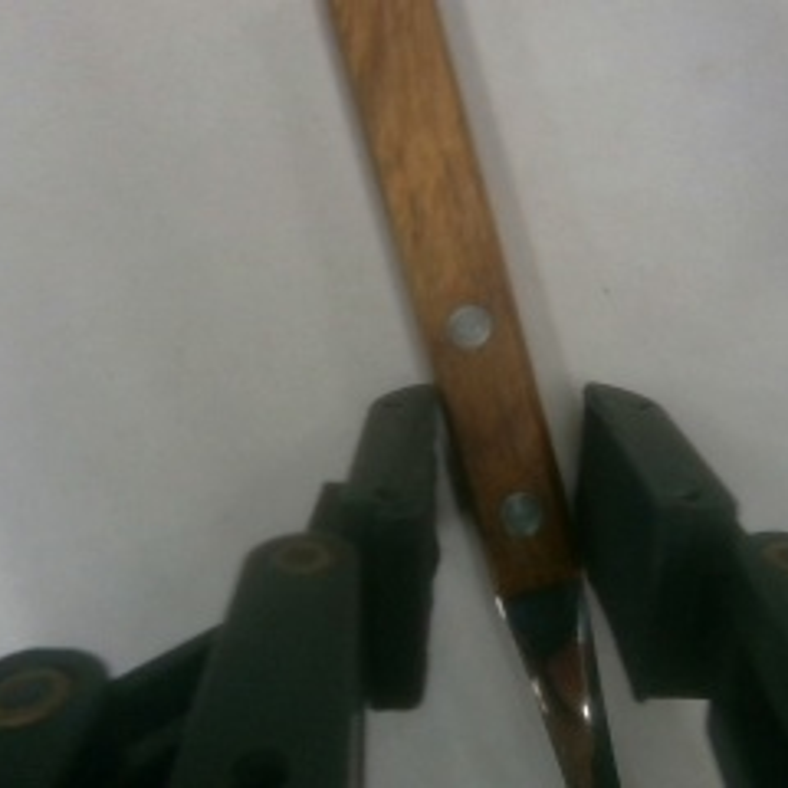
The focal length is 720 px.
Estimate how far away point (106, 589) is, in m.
0.118
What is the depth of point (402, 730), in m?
0.115
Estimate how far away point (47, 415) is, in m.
0.118
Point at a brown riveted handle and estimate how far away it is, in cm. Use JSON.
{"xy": [510, 467], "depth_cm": 9.1}
